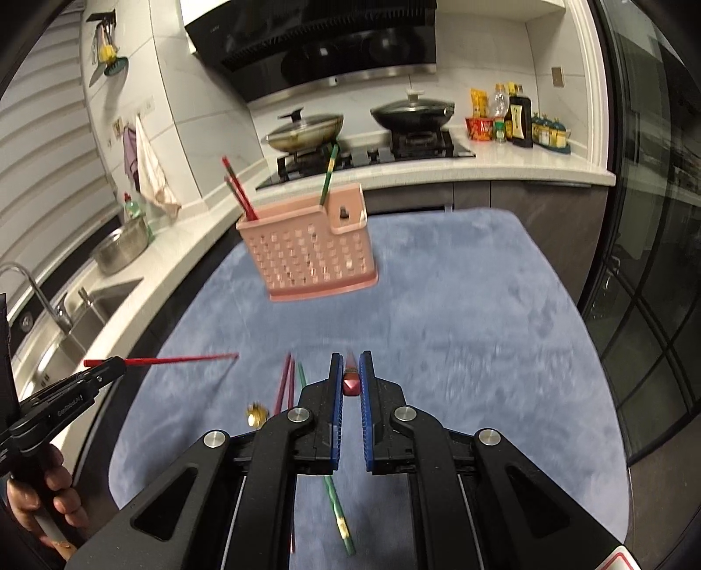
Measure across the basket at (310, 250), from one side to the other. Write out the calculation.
Physical size ≈ 16.0 cm
Edges: (296, 197), (319, 296)
Size in pixels = √((319 − 296)² + (296 − 197)²) = 102 px
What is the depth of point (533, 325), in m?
0.296
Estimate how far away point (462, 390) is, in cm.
26.2
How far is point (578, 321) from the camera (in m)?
0.276
